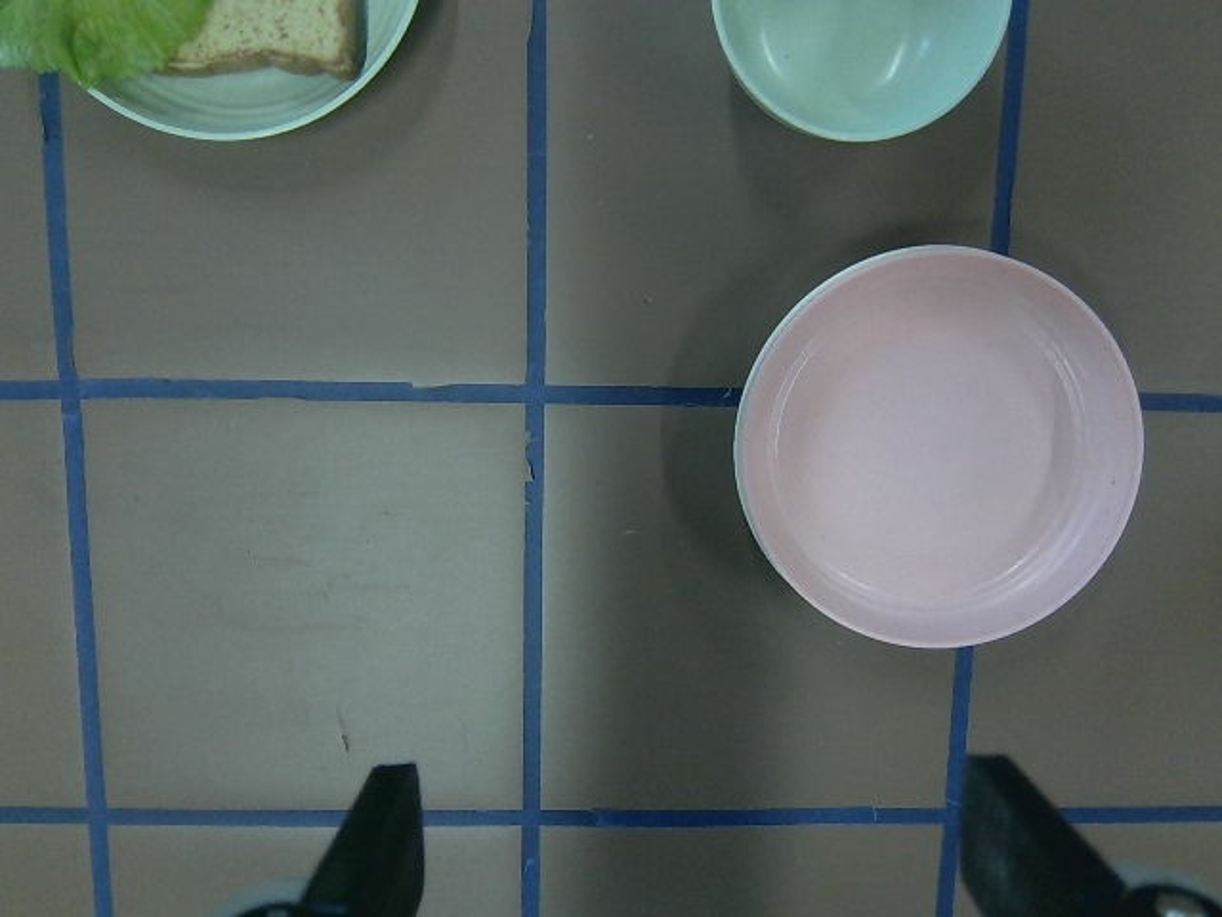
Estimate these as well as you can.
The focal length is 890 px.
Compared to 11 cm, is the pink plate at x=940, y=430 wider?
yep
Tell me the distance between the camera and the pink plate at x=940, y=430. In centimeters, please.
47.1 cm from the camera.
